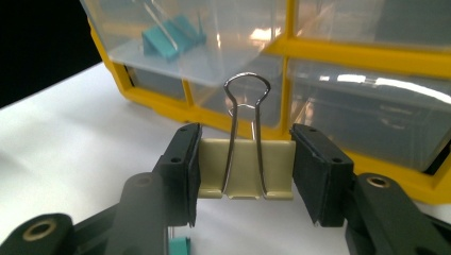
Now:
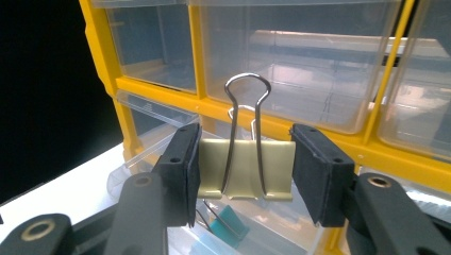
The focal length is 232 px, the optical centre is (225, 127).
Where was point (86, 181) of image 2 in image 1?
[69, 90]
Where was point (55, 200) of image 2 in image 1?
[39, 105]
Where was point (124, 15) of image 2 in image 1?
out of view
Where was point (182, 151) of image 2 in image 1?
on the gripper
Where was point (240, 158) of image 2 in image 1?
moved
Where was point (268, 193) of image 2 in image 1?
moved
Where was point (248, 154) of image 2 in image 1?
moved
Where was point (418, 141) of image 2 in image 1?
out of view
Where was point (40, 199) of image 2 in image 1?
[25, 106]
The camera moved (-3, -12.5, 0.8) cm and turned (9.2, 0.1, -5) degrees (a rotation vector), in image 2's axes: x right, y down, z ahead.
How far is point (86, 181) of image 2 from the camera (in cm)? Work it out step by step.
Match in image 1: (69, 90)
Lens distortion: small
Corrected for the turn = (69, 90) rotated by (-9.2, -0.1, 5) degrees = (73, 114)
Disparity in y = 114 - 181 = -67 px
Pixels from centre = 114 - 127 = -13 px
Depth = (focal length * move down - pixels from centre * move ahead) / disparity = (232 * (-12.5) - (-13) * 0.8) / (-67) = (-2900 - (-10.4)) / (-67) = -2889.6 / (-67) = 43.1 cm
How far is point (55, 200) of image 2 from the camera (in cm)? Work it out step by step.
Match in image 1: (39, 105)
Lens distortion: small
Corrected for the turn = (39, 105) rotated by (-9.2, -0.1, 5) degrees = (41, 126)
Disparity in y = 126 - 200 = -74 px
Pixels from centre = 126 - 127 = -1 px
Depth = (focal length * move down - pixels from centre * move ahead) / disparity = (232 * (-12.5) - (-1) * 0.8) / (-74) = (-2900 - (-0.8)) / (-74) = -2899.2 / (-74) = 39.2 cm
